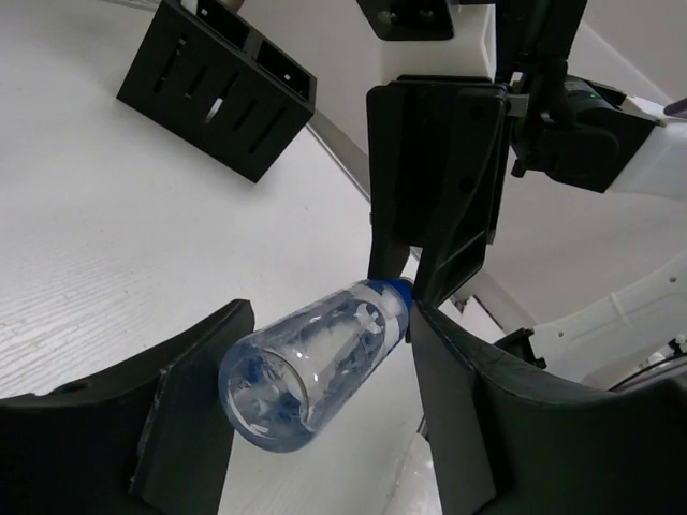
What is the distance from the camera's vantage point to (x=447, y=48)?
20.0cm

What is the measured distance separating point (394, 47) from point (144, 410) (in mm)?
201

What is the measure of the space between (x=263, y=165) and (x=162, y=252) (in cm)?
19.7

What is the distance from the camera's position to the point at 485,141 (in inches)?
7.55

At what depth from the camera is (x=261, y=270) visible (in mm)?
476

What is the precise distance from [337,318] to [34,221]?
0.324 meters

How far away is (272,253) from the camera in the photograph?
1.658 ft

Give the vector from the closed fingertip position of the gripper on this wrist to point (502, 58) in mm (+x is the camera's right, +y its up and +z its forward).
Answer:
(97, 135, 93)

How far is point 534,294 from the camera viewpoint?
31.29 inches

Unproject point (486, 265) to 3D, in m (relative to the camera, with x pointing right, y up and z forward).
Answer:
(0.271, -0.004, 0.812)

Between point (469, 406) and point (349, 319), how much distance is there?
2.41 inches

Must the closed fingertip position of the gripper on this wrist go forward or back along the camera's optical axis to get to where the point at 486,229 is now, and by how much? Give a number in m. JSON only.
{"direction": "forward", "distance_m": 0.081}

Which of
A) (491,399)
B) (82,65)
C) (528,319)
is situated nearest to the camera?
(491,399)

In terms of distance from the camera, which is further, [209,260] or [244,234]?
[244,234]

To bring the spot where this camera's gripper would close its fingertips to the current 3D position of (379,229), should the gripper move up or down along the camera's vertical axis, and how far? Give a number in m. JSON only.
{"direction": "up", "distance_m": 0.034}

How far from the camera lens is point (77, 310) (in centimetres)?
31.5

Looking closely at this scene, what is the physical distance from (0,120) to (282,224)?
0.299 metres

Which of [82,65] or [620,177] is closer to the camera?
[620,177]

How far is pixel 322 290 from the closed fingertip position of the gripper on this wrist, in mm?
383

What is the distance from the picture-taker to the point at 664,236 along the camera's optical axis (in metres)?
0.687

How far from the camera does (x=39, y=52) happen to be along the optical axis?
0.437m

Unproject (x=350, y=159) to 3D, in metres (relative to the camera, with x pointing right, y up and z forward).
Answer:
(0.008, 0.206, 0.831)

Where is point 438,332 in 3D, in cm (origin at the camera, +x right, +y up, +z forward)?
(2.4, -1.8, 10.8)

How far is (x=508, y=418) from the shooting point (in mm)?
57

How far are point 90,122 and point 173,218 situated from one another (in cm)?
13.1

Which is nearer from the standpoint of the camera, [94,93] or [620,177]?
[620,177]

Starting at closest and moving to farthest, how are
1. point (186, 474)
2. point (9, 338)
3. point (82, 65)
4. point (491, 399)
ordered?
1. point (491, 399)
2. point (186, 474)
3. point (9, 338)
4. point (82, 65)
